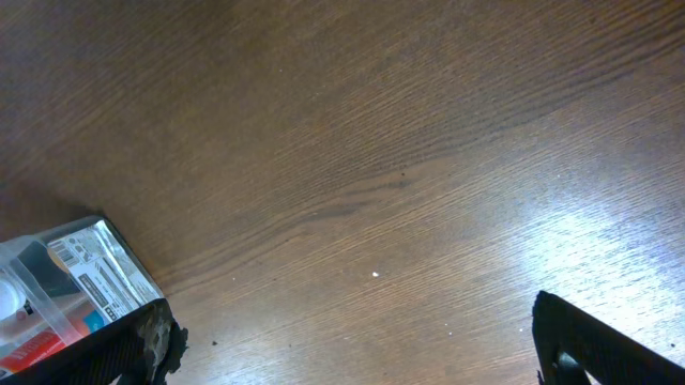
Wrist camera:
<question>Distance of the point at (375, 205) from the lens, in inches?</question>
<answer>11.3 in.</answer>
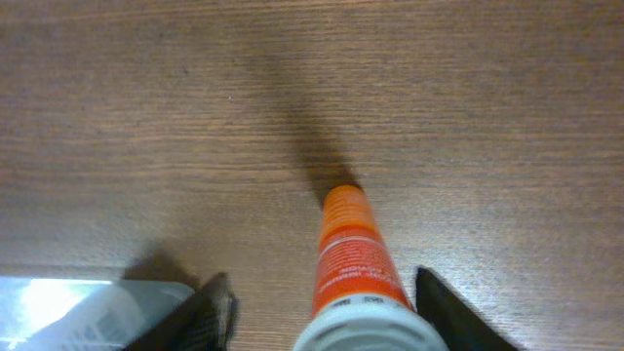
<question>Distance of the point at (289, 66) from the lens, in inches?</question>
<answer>7.2 in.</answer>
